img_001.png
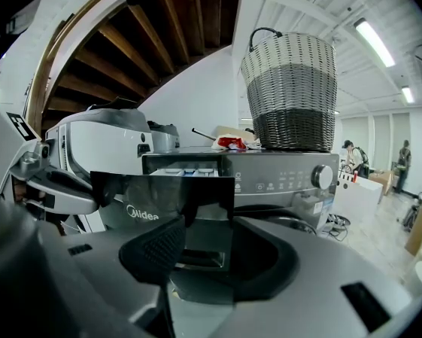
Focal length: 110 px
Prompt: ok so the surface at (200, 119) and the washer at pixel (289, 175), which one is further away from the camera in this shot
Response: The surface at (200, 119).

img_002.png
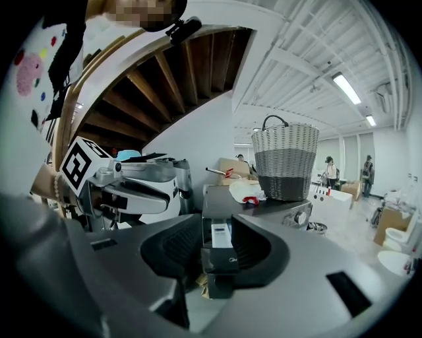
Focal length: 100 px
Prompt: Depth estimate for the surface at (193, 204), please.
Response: Approximately 1.529m.

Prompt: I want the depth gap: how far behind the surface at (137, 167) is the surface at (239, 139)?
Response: Approximately 4.636m.

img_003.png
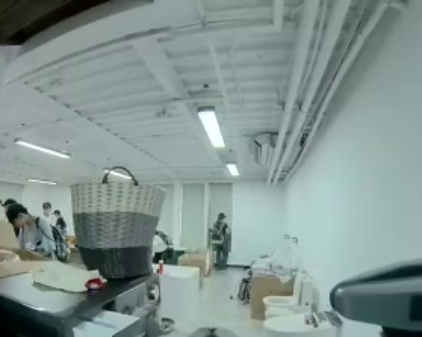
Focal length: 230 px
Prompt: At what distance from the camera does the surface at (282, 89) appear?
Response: Approximately 2.478m.

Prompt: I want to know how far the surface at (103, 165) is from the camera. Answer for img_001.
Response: Approximately 0.375m.

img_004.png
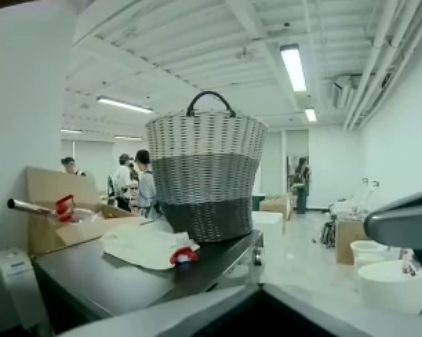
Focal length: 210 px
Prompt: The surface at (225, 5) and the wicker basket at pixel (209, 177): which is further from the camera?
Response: The surface at (225, 5).

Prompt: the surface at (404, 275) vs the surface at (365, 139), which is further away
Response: The surface at (365, 139).

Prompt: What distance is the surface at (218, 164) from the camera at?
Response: Approximately 0.642m.

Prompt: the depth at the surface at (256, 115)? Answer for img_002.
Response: Approximately 2.979m.

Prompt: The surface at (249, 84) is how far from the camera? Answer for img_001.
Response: Approximately 0.396m.

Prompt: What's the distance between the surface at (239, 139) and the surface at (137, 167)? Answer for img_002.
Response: Approximately 5.172m.

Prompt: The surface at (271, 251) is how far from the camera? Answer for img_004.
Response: Approximately 2.903m.

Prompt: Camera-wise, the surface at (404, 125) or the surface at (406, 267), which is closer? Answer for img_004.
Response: The surface at (406, 267).

